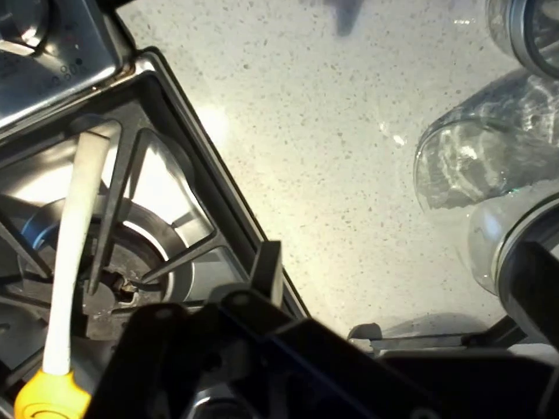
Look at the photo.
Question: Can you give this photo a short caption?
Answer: A white and yellow utensil rests on a gas stove beside a speckled counter with clear glass jars.

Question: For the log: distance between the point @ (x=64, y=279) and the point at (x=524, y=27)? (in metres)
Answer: 0.363m

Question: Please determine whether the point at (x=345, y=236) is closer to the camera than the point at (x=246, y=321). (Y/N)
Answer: N

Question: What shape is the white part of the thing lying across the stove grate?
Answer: It is long and narrow, like a slim stick with a blunt end.

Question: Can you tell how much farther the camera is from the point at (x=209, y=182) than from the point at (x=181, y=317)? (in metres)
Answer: 0.221m

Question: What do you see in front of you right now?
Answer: I see a gas stovetop with dark grates and a white and yellow utensil lying on it, a pale speckled countertop with clear glass containers on the right, and dark gripper parts along the bottom.

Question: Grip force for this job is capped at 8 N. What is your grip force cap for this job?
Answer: 8 N

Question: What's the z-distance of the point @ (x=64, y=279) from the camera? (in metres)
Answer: 0.339m

